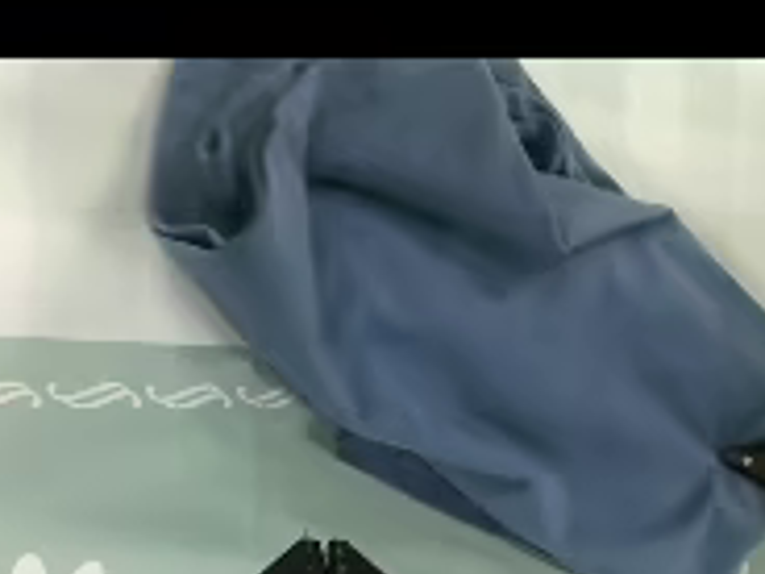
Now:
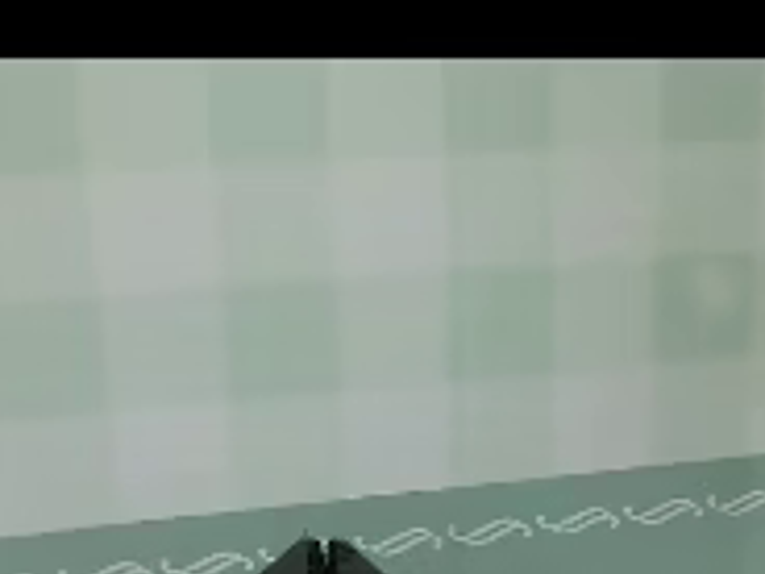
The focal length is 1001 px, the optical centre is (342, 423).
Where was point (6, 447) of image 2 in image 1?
out of view
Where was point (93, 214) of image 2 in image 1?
out of view
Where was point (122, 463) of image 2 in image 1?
out of view
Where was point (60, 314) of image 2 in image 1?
out of view
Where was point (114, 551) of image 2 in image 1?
out of view
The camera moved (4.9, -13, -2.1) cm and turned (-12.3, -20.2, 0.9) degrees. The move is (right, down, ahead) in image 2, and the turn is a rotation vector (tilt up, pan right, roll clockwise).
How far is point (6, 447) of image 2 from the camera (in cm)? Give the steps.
Same point in image 1: out of view, so can't triangulate
Estimated depth ≈ 32.9 cm
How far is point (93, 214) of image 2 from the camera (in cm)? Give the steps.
Same point in image 1: out of view, so can't triangulate
Estimated depth ≈ 32.0 cm
